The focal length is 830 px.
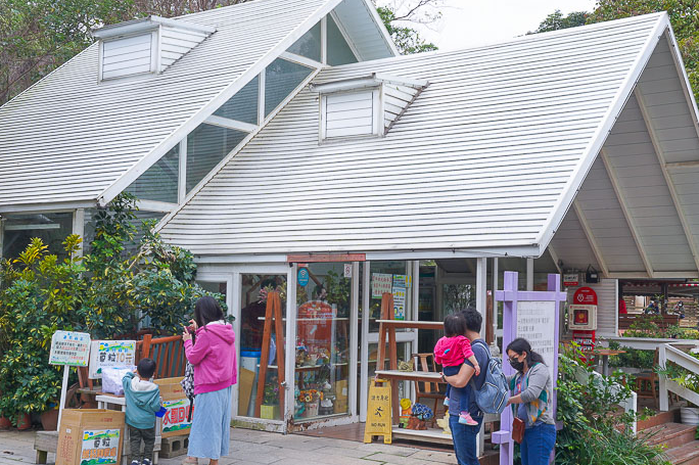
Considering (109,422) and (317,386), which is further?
(317,386)

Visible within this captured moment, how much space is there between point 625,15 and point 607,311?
869 centimetres

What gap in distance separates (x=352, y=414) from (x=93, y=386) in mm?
3621

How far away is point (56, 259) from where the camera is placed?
10.4 metres

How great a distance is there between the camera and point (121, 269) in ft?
33.1

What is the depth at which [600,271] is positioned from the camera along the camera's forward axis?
14.7 meters

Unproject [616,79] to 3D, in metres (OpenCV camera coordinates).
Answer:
(3.42, -1.96, 10.77)

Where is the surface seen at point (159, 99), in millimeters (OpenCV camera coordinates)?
(-3049, -2135, 13420)

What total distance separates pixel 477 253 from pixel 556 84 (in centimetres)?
369

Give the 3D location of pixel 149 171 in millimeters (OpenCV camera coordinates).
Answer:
(-2867, -879, 11954)

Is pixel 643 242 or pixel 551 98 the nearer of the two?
pixel 551 98

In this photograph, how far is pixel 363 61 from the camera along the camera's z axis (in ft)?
52.1

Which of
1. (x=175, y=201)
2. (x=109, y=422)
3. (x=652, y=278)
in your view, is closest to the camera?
(x=109, y=422)

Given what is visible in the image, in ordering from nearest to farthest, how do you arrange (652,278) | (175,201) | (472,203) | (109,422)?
(109,422) < (472,203) < (175,201) < (652,278)

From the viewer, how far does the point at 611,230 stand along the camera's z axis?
553 inches

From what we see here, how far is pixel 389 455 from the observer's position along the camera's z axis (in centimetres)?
890

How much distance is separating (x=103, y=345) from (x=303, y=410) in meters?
2.82

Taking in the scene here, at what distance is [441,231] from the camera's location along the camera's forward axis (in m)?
9.42

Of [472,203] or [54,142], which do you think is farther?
[54,142]

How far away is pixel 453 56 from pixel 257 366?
6211mm

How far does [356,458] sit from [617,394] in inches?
114

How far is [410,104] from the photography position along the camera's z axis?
12882mm

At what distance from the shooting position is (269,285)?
35.1 feet
